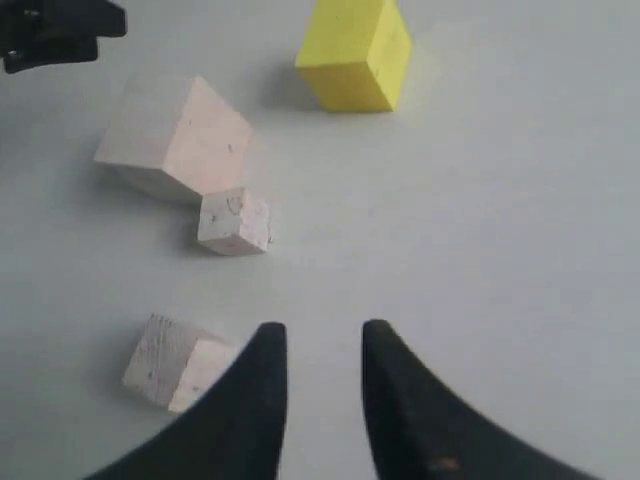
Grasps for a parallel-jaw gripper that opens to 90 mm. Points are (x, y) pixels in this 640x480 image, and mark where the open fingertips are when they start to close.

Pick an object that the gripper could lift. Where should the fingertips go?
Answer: [[210, 258], [278, 201]]

